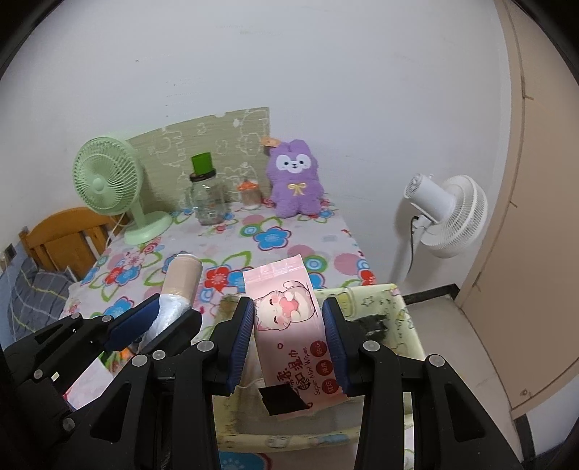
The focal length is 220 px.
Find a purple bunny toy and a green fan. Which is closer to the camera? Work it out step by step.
Purple bunny toy: at (292, 167), depth ~ 55.2 cm
Green fan: at (107, 173), depth ~ 37.2 cm
Comparison: 37.2 < 55.2
Closer to the camera: green fan
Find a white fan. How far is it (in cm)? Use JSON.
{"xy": [453, 208], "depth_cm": 53.4}
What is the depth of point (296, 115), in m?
0.559
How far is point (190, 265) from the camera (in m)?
0.144
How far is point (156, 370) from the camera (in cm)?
6.5
